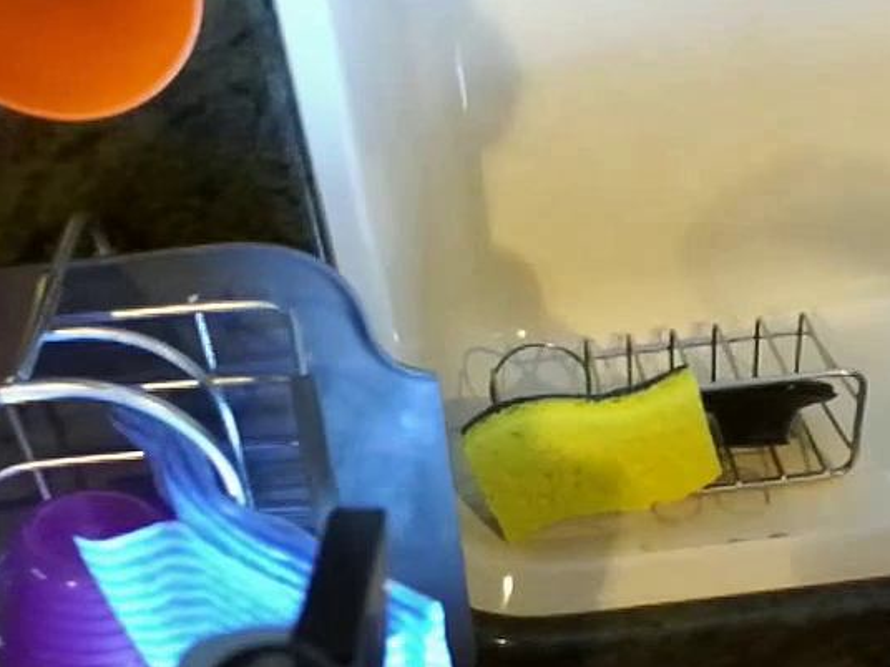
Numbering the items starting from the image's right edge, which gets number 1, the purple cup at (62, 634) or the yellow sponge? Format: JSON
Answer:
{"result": "the yellow sponge"}
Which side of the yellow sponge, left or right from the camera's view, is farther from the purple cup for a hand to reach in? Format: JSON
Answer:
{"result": "right"}
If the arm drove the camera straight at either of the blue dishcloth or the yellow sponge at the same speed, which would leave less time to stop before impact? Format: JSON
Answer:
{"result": "the blue dishcloth"}
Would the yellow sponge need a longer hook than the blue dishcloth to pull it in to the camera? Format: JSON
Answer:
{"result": "yes"}
